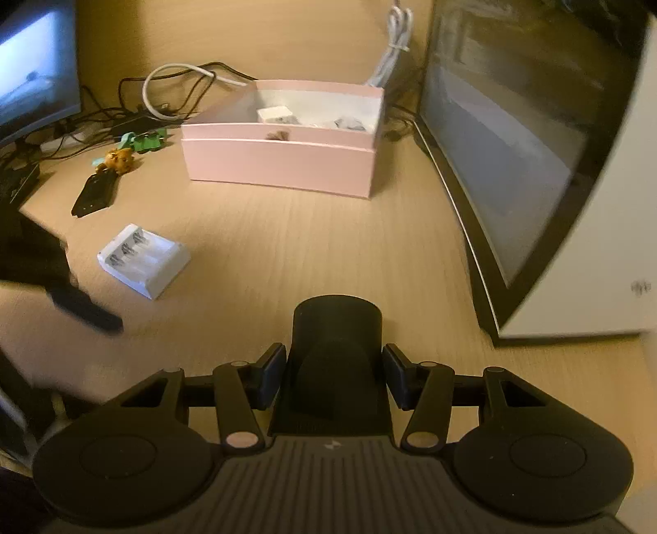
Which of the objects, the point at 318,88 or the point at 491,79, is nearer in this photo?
the point at 491,79

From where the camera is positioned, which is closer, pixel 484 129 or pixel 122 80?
pixel 484 129

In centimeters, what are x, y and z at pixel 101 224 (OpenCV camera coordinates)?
(-26.4, -4.2, 25.6)

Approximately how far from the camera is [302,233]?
26.4 cm

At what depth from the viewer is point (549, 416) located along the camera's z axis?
0.055m

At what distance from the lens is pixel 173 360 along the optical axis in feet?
0.555

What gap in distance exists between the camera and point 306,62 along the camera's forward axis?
0.435 m

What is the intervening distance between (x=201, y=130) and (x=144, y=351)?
0.707 feet

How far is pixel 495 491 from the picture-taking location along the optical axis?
0.128ft

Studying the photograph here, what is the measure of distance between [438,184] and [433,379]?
0.301 metres

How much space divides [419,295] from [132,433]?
0.204m

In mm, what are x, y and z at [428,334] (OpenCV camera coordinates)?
(55, 47, 203)

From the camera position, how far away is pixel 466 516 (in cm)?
3.5

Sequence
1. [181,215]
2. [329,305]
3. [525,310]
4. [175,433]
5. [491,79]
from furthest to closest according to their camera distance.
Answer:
[181,215]
[491,79]
[525,310]
[329,305]
[175,433]

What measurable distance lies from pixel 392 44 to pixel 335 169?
28.5 centimetres

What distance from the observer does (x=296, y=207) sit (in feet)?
0.945

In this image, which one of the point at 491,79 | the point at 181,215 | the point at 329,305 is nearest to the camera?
the point at 329,305

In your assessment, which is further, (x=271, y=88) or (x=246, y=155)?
(x=271, y=88)

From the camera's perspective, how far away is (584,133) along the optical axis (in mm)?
104

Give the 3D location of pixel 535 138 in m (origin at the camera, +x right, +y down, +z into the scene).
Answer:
(0.110, -0.074, 0.149)

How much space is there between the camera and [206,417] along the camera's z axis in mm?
129

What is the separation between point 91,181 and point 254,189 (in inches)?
9.42

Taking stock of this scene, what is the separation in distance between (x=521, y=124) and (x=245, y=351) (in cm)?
22.6
